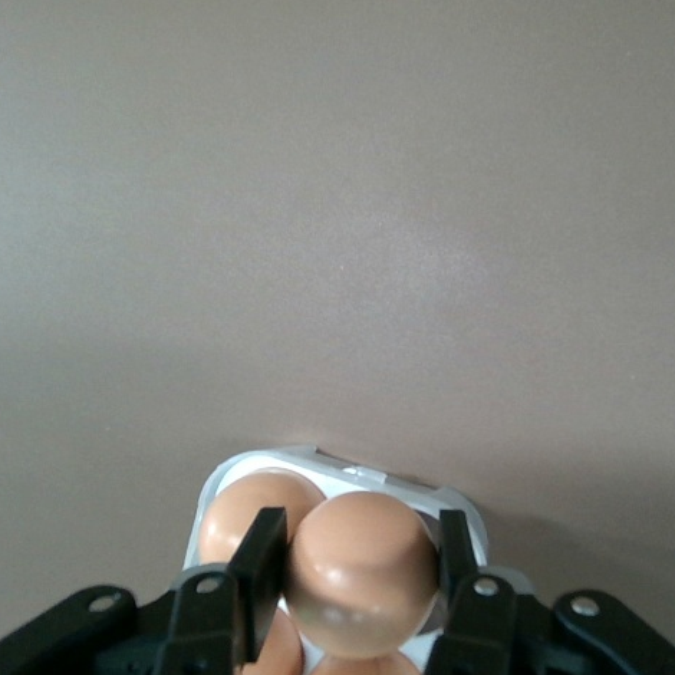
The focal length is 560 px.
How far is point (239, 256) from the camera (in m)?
0.235
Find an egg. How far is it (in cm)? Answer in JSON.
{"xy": [236, 504], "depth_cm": 17.7}
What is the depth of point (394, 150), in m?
0.223
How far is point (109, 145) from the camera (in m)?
0.253
